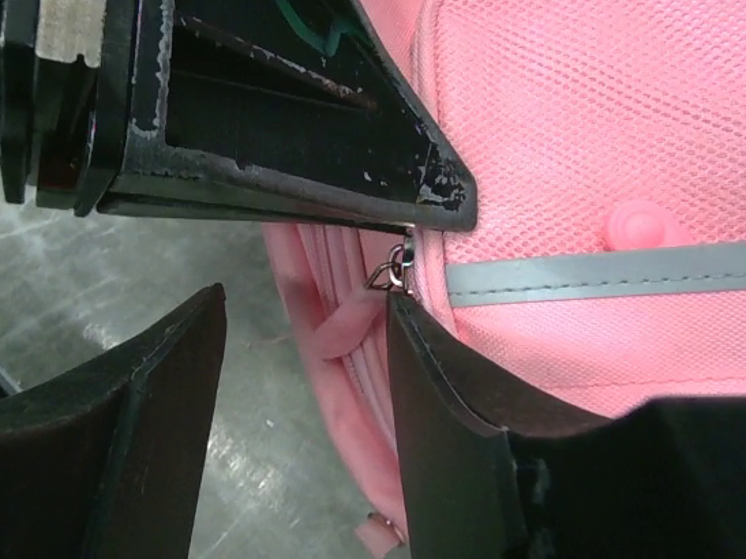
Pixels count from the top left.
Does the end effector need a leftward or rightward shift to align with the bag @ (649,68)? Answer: Right
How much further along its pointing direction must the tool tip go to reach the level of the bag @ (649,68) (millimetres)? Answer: Approx. 36 millimetres
